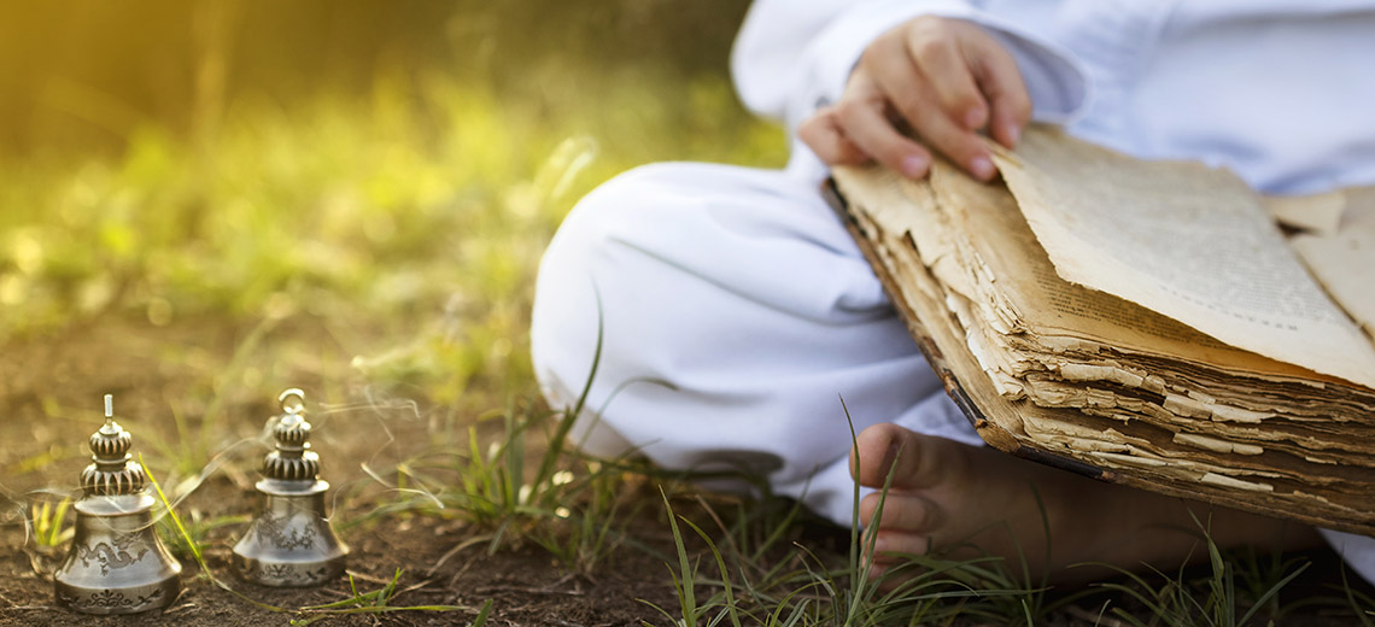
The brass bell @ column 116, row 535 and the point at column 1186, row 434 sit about 40.1 centimetres from each other.
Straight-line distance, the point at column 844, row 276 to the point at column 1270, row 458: 20.2 centimetres.
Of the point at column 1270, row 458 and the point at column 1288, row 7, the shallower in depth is the point at column 1270, row 458.
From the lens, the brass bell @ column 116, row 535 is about 54.8 centimetres away.
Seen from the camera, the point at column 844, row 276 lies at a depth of 65.5 centimetres.
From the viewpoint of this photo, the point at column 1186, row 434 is 52.4 centimetres away.
